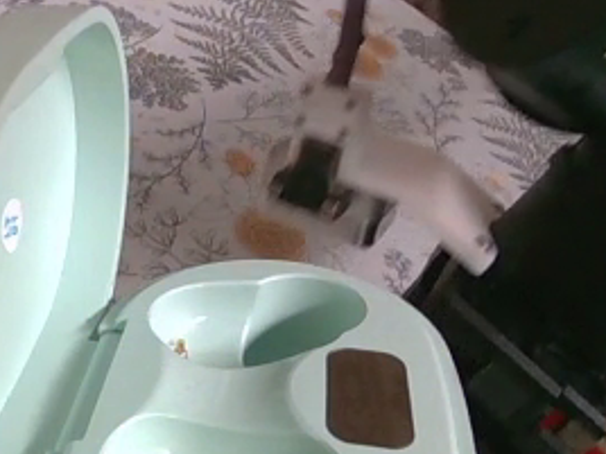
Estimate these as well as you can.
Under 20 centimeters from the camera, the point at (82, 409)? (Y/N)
Y

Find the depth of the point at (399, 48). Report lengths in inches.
Roughly 26.6 inches.

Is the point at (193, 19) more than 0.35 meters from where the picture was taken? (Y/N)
Y

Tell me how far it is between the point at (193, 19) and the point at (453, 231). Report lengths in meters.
Close to 0.370 meters.

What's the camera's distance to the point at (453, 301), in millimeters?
Approximately 244 millimeters.

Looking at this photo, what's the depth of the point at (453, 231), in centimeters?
Estimated at 26.4 centimeters.

